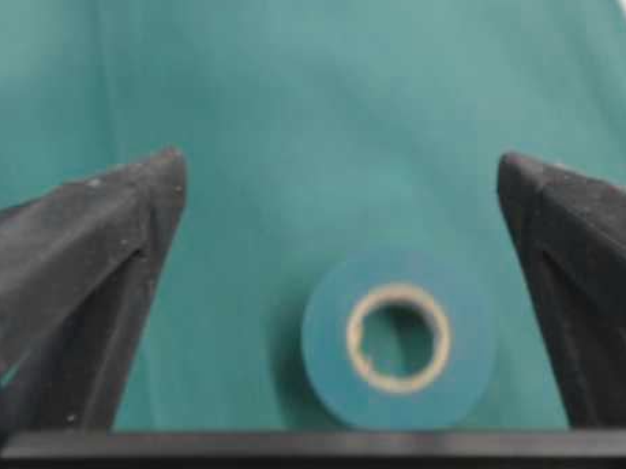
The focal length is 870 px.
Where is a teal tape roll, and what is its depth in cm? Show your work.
Position in the image: (366, 397)
Opposite edges: (302, 340), (495, 340)
Size in pixels = 495 - 302 = 193 px
Actual size: about 7.1 cm
Depth = focal length * actual size / size in pixels = 870 * 7.1 / 193 = 32.0 cm
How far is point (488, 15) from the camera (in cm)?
38.9
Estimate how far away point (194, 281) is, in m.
0.339
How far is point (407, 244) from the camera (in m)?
0.348
